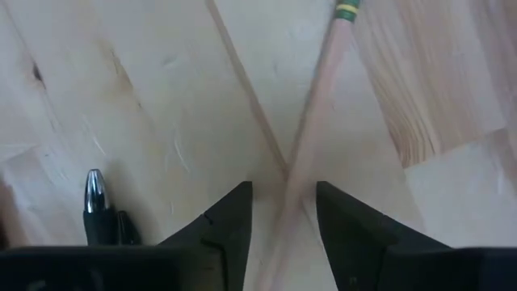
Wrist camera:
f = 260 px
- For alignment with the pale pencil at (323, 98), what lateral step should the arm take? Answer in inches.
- Measured left/right from the fingertips, the pale pencil at (323, 98) sits 0.6 inches right.
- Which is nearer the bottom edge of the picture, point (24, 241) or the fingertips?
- Point (24, 241) is nearer the bottom of the picture than the fingertips.
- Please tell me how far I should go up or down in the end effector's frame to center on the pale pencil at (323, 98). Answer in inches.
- The TCP, moving up or down in the gripper's frame to center on the pale pencil at (323, 98), needs to go 1.5 inches up.
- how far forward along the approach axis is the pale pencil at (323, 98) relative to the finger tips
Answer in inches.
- Projected onto the approach axis, the distance from the fingertips to the pale pencil at (323, 98) comes to 0.2 inches.
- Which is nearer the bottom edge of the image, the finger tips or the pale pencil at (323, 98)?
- The finger tips are nearer the bottom of the image than the pale pencil at (323, 98).
